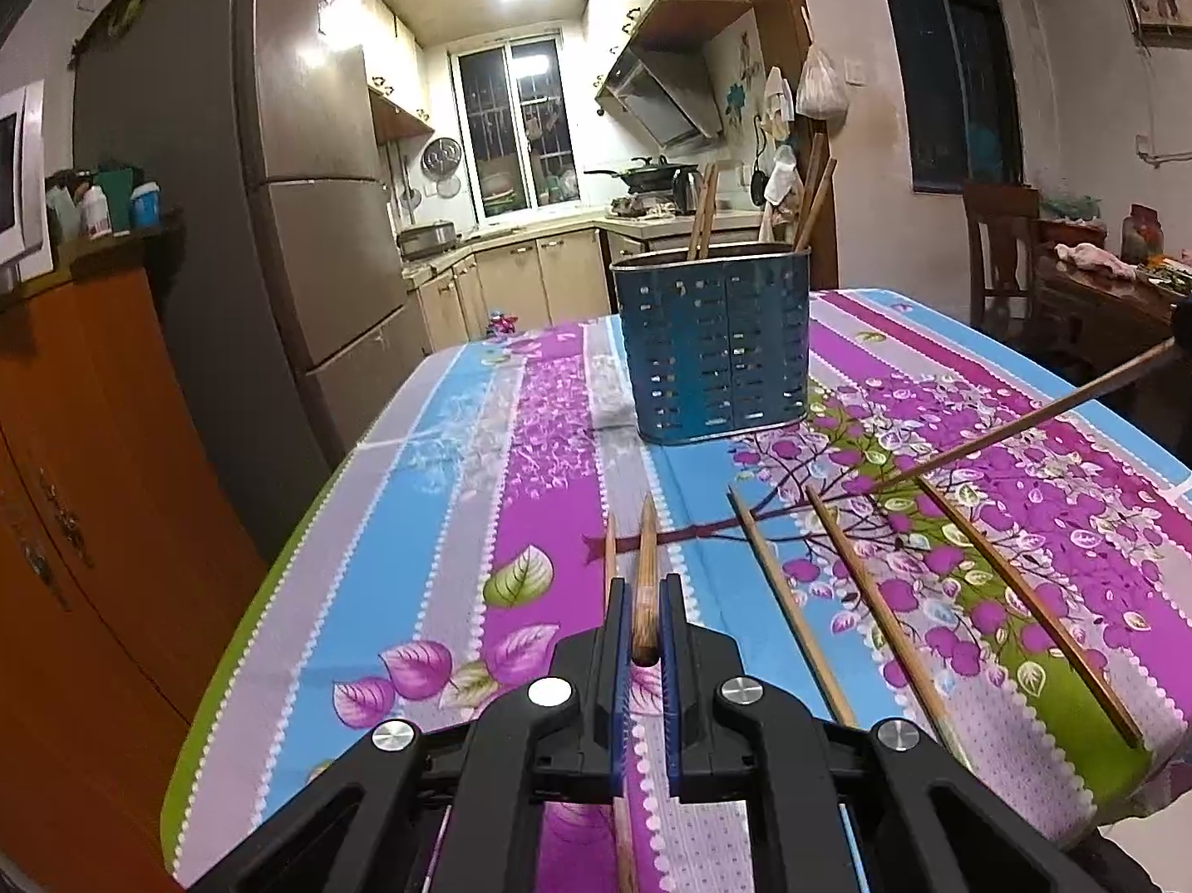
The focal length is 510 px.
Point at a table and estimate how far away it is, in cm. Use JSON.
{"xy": [445, 473], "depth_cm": 41.4}
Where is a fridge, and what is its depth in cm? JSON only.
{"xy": [312, 166], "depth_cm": 71.1}
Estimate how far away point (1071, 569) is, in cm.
21.7
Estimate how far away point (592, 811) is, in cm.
16.5
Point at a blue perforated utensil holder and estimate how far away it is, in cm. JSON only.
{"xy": [715, 345], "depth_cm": 36.6}
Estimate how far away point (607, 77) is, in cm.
223.4
